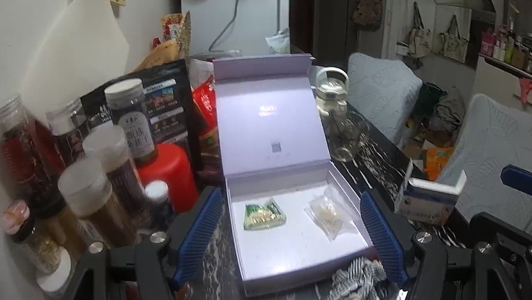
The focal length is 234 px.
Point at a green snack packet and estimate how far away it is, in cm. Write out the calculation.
Location: (263, 214)
Edges: (243, 220), (282, 211)
Size in the image = √((282 − 243)² + (220 − 211)²) = 40 px
Real size ≈ 7.2 cm
Depth = focal length × real size / size in the image = 234 × 7.2 / 40 = 42.1 cm
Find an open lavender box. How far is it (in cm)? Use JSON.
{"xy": [309, 269], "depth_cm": 27.5}
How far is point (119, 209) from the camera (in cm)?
19.1
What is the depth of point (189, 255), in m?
0.069
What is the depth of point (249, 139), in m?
0.469
